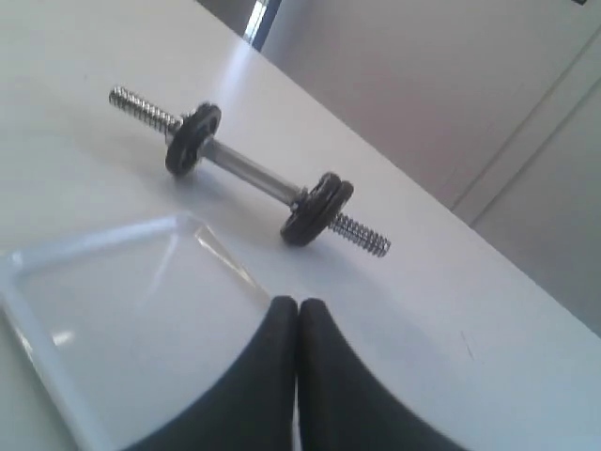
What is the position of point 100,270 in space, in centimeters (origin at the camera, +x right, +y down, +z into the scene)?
(-15.2, 5.1, 35.4)

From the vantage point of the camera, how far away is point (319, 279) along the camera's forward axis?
437 millimetres

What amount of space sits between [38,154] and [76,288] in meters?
0.163

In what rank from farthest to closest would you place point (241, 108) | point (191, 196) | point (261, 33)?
1. point (261, 33)
2. point (241, 108)
3. point (191, 196)

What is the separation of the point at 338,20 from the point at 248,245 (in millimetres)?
1116

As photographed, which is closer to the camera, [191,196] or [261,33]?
[191,196]

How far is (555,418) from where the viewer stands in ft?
1.362

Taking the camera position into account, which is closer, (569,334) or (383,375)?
(383,375)

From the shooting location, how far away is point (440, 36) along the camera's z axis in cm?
118.9

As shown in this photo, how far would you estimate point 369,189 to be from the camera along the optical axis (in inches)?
24.67

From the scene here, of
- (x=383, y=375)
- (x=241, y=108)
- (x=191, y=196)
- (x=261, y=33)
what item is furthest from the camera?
(x=261, y=33)

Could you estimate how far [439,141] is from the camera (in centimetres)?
122.8

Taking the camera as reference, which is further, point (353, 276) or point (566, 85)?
point (566, 85)

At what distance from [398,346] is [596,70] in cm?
88.9

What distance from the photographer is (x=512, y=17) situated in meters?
1.081

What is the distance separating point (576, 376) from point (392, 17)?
1042 mm

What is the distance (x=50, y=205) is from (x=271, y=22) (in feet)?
4.349

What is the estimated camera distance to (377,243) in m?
0.462

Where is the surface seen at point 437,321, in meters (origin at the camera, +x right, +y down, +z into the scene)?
(0.134, 0.116, 0.455)

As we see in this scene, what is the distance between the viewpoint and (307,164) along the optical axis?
24.21 inches

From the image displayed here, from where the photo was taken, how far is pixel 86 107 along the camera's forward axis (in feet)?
1.710

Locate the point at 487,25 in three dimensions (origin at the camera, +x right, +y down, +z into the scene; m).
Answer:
(0.449, -0.423, 1.114)

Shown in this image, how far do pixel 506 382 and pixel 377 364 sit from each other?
138 mm
